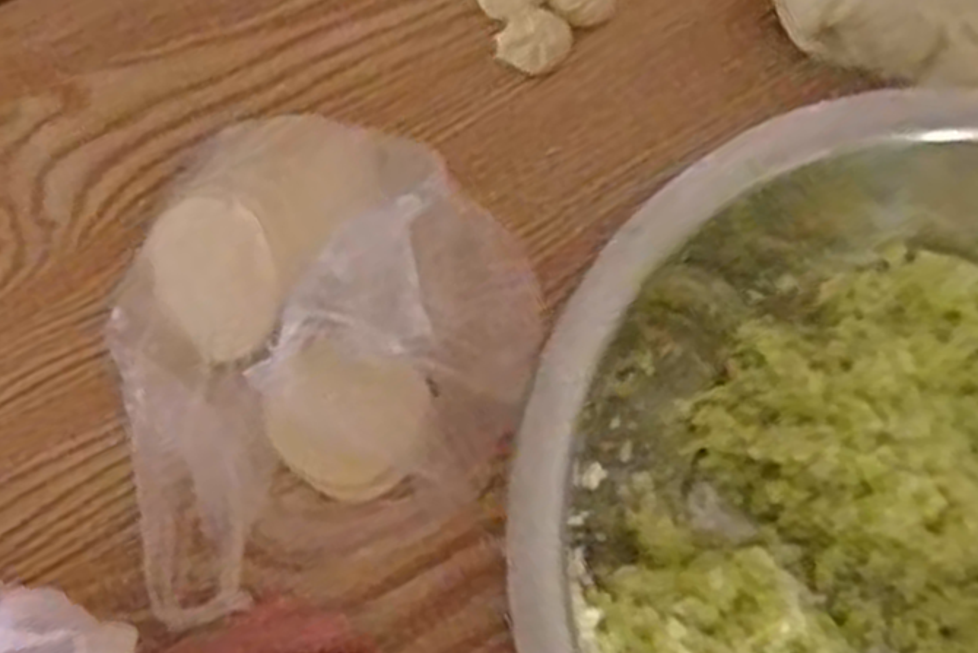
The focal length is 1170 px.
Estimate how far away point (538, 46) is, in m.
0.507
